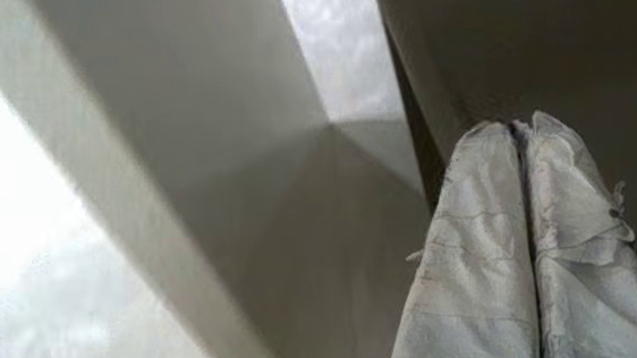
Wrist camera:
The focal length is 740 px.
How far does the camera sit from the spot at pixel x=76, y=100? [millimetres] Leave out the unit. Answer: 394
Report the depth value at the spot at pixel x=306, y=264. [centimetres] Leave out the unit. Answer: 78.9
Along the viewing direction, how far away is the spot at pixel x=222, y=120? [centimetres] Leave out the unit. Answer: 62.3
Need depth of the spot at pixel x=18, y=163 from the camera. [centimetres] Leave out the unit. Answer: 139.2
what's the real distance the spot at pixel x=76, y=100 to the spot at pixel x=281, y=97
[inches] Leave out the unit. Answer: 19.4
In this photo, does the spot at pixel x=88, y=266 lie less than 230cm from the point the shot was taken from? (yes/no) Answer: yes
